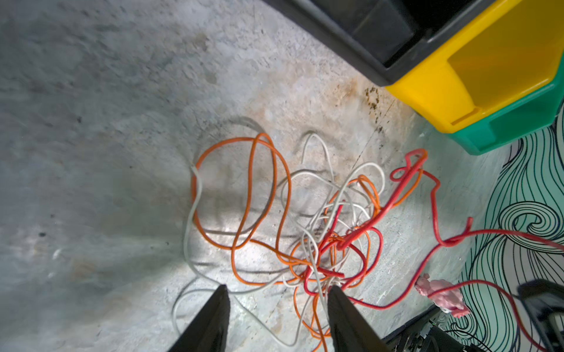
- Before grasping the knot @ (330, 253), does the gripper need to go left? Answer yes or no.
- no
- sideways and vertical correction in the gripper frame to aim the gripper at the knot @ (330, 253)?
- 48 mm to the right and 46 mm down
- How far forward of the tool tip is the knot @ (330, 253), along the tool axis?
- 69 mm
